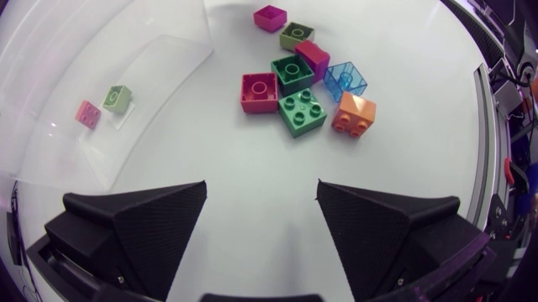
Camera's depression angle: 72 deg
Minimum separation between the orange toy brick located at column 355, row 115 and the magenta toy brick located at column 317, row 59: 1.4 inches
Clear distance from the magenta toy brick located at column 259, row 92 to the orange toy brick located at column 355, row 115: 1.9 inches
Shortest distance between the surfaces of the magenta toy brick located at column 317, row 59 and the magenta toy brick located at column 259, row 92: 1.2 inches
